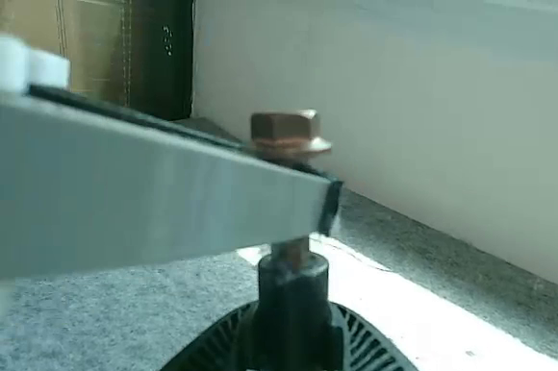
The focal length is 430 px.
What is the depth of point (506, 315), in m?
0.390
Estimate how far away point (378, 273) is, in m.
0.418
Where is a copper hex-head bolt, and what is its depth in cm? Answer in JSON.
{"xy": [287, 136], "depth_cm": 10.2}
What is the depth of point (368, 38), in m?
0.516
